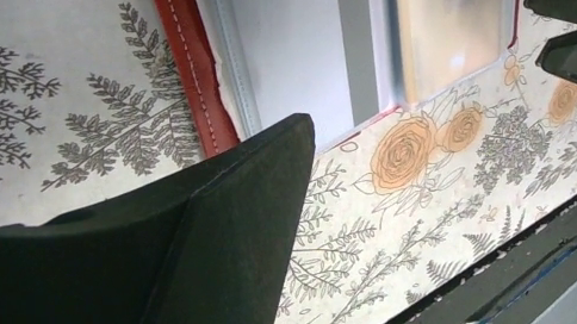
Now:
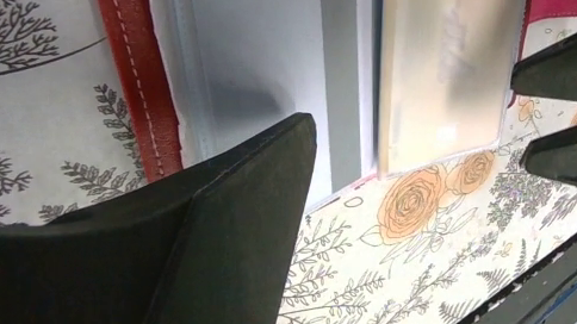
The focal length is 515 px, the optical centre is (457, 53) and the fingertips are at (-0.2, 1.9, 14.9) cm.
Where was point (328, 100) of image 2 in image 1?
[345, 39]
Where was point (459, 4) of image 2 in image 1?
out of view
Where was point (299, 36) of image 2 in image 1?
out of view
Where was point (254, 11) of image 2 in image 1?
out of view
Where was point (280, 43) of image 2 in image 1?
out of view
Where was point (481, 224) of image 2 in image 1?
[467, 185]
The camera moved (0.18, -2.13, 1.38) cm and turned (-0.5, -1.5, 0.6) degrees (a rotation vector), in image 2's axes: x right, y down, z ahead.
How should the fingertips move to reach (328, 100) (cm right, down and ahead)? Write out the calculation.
Same point in image 1: (345, 39)
Lens distortion: small
Corrected for the turn = (345, 39) rotated by (0.5, 1.5, -0.6) degrees = (359, 36)
Disparity in y = 36 - 100 = -64 px
Pixels from centre = 36 - 53 = -17 px
Depth = (focal length * move down - pixels from centre * move ahead) / disparity = (515 * (-2.13) - (-17) * 1.38) / (-64) = (-1096.95 - (-23.46)) / (-64) = -1073.49 / (-64) = 16.8 cm
Right of the camera = (x - centre x) * depth / focal length = (328 - 457) * 16.8 / 515 = -4.2 cm
Down from the camera = (y - centre y) * depth / focal length = (100 - 53) * 16.8 / 515 = 1.5 cm
Offset = (right, down, depth) - fingertips = (-4.2, 1.5, 16.8) - (-0.2, 1.9, 14.9) = (-4.0, -0.4, 1.9) cm
If I closed now, would that point be between the fingertips? maybe
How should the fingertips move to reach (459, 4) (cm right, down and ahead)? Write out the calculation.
Same point in image 1: out of view, so can't triangulate
Depth by eye ~ 18.3 cm
Right of the camera = (x - centre x) * depth / focal length = (459 - 457) * 18.3 / 515 = 0.1 cm
Down from the camera = (y - centre y) * depth / focal length = (4 - 53) * 18.3 / 515 = -1.7 cm
Offset = (right, down, depth) - fingertips = (0.1, -1.7, 18.3) - (-0.2, 1.9, 14.9) = (0.3, -3.6, 3.4) cm
If I closed now, would that point be between the fingertips? no
